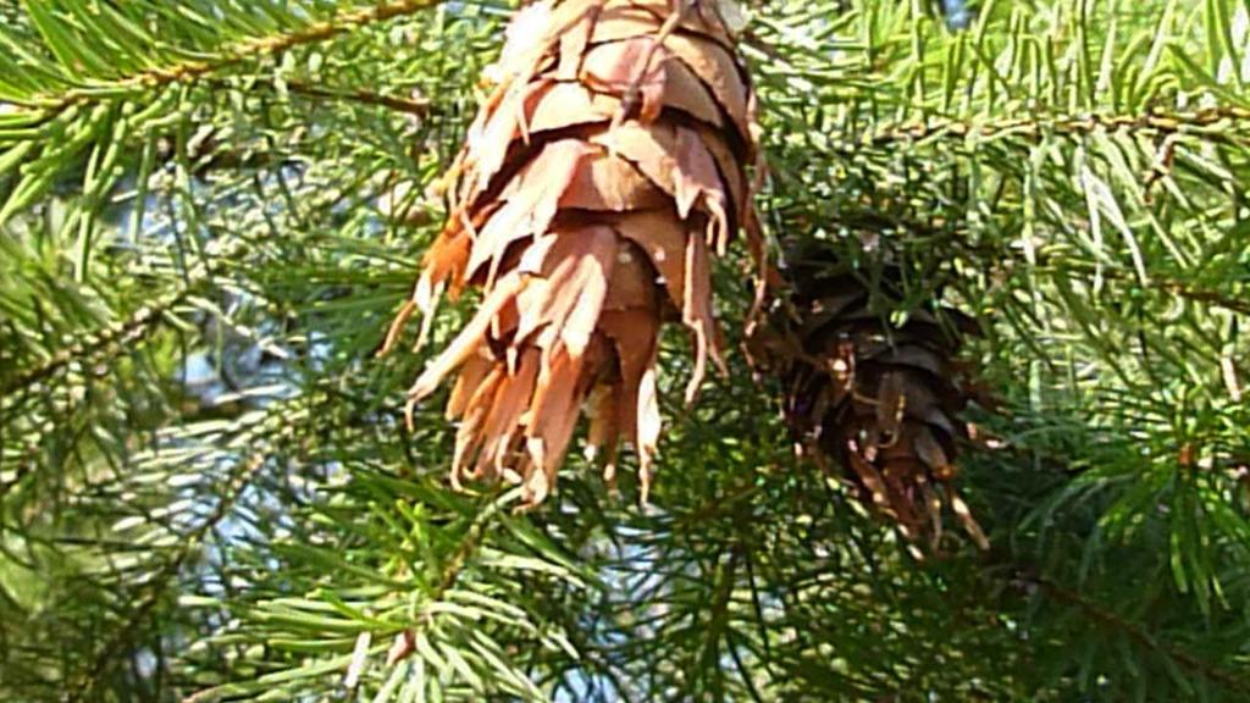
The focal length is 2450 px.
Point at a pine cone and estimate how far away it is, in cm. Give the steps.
Position in the image: (874, 389)
Edge pixels: (798, 252), (982, 547)
Apparent size = sqrt((982 - 798)^2 + (547 - 252)^2) = 348 px
Real size: about 6.3 cm
Distance = focal length * real size / apparent size = 2450 * 6.3 / 348 = 44.4 cm
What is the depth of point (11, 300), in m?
0.552
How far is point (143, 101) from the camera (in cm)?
40.6
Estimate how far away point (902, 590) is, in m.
0.496
